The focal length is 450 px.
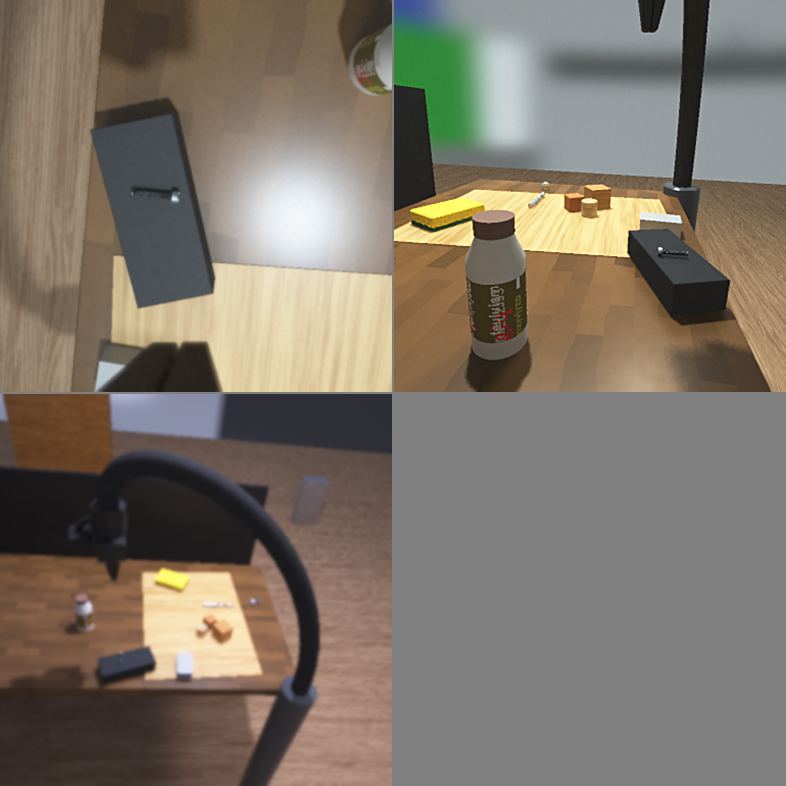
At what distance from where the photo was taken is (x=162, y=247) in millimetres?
329

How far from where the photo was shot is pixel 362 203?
0.345 metres

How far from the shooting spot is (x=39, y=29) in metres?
1.086

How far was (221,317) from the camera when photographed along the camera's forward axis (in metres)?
0.372

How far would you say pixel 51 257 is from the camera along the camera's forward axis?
1.196 metres

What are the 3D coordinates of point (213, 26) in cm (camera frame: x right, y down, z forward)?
(1.4, -12.4, 32.9)

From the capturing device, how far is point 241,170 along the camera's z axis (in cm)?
34.8

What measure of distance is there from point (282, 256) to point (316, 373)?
0.110 m

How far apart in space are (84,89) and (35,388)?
0.809 m

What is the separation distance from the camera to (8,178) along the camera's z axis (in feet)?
3.819

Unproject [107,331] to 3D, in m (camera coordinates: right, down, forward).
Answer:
(-0.073, 0.113, 0.385)

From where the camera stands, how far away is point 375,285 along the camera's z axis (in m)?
0.355

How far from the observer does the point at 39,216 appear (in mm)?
1177

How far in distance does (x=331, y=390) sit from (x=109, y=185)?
0.255m

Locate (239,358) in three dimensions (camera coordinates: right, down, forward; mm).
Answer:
(37, 138, 379)
